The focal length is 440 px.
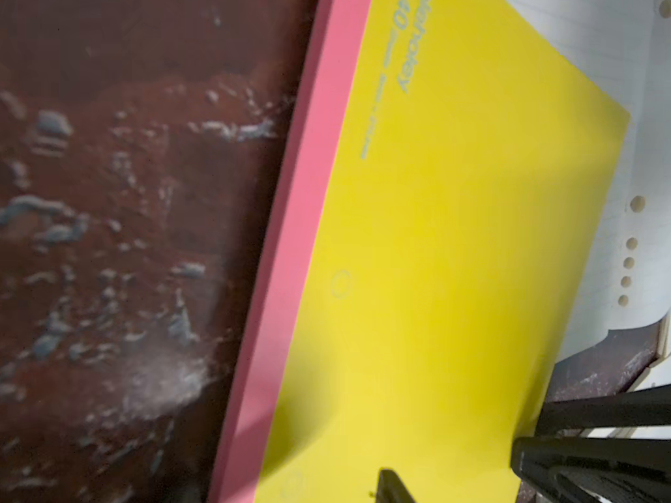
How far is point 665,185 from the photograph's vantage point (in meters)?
0.27

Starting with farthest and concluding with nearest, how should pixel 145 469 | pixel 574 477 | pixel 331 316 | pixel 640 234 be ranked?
pixel 640 234, pixel 574 477, pixel 331 316, pixel 145 469

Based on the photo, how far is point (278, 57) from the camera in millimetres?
91

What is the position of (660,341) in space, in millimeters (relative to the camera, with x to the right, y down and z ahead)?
(221, 58, 331)

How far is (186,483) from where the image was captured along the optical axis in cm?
8.8

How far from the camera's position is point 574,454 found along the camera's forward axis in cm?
16.9

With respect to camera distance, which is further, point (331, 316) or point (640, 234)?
point (640, 234)

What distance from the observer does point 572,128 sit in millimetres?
170

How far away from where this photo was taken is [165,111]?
0.254ft

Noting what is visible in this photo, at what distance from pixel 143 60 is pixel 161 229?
0.094ft

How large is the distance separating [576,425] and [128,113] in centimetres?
20.0

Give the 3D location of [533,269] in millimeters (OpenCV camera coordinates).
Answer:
(71, 6, 171)

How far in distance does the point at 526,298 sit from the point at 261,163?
121 millimetres

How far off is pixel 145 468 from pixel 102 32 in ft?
0.26

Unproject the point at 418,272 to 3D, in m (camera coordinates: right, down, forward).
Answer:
(0.022, 0.005, 0.126)

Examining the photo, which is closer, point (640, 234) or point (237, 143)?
point (237, 143)

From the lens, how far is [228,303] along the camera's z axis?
9.4 centimetres

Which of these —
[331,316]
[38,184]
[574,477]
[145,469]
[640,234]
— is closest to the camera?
[38,184]

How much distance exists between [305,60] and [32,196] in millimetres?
60

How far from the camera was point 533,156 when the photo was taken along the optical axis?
155 mm

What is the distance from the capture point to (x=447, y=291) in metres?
0.14

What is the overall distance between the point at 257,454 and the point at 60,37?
8.9 cm

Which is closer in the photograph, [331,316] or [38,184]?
[38,184]
